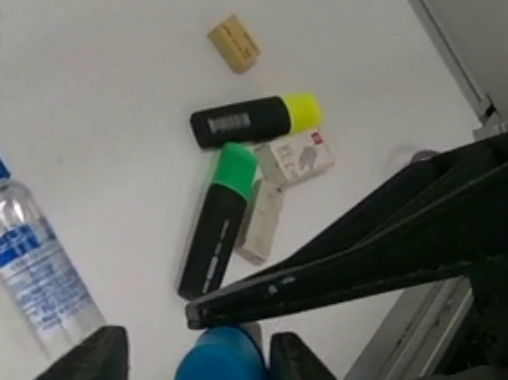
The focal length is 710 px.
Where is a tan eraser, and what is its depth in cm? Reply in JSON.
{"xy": [229, 36], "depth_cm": 46.2}
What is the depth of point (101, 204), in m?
0.386
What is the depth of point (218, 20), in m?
0.476
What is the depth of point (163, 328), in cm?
39.2
